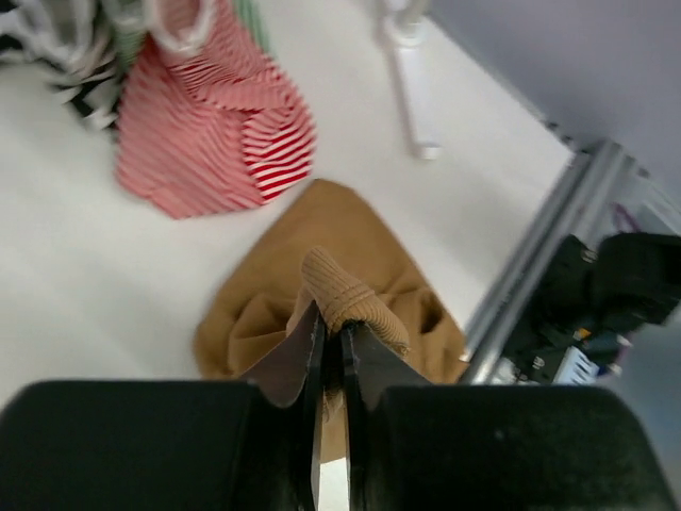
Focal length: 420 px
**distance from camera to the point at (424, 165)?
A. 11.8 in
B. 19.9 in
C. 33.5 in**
B.

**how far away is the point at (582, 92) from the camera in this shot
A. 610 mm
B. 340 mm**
A.

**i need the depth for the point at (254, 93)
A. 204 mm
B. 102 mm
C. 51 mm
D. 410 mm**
D.

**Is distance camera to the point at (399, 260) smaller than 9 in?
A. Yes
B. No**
B.

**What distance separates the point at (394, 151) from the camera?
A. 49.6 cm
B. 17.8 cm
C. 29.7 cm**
A.

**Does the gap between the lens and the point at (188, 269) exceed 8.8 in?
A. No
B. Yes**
B.

